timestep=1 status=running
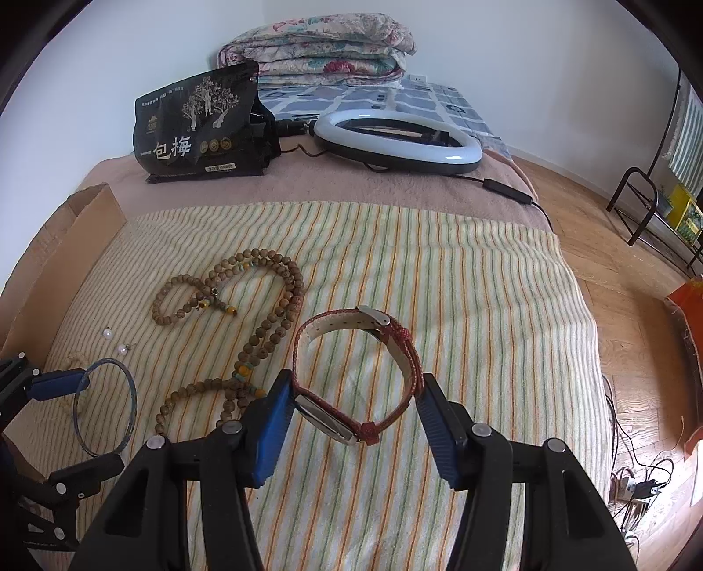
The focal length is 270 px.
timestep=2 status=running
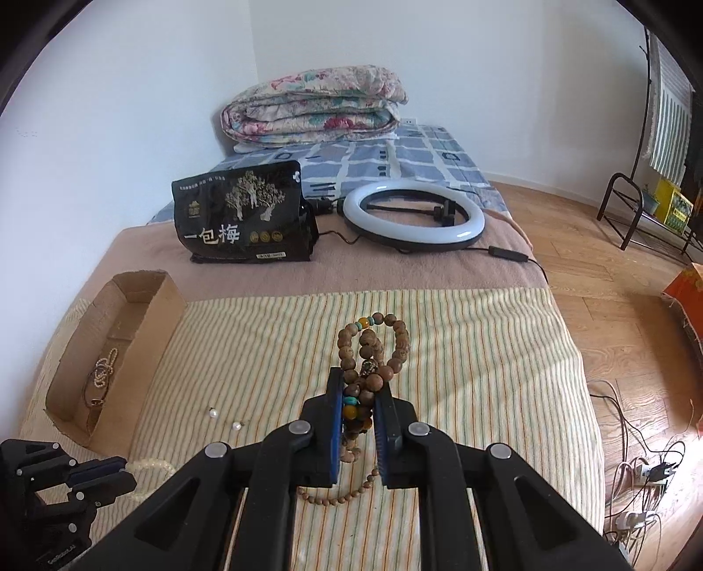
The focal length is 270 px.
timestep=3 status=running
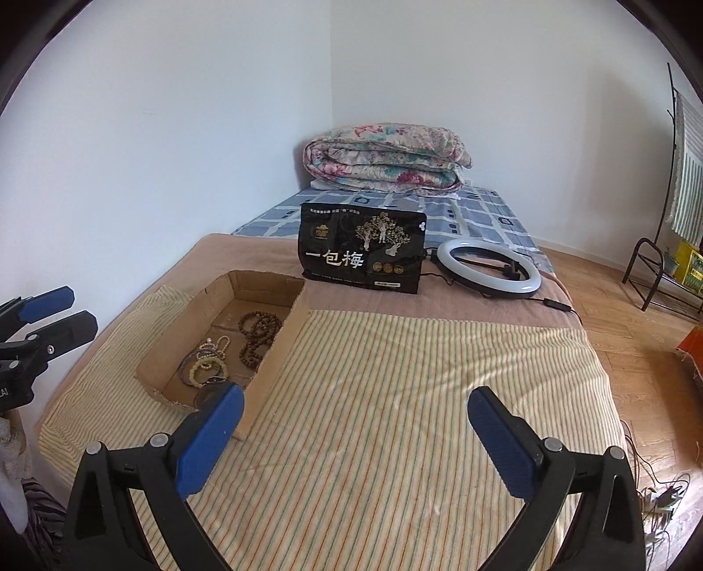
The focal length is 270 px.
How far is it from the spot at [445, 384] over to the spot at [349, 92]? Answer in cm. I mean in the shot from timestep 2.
approx. 100 centimetres
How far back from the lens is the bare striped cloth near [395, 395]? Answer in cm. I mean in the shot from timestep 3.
approx. 32 centimetres
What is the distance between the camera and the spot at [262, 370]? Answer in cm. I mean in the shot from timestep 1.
approx. 15 centimetres
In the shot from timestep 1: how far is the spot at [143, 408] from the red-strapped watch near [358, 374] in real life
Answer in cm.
approx. 15 centimetres
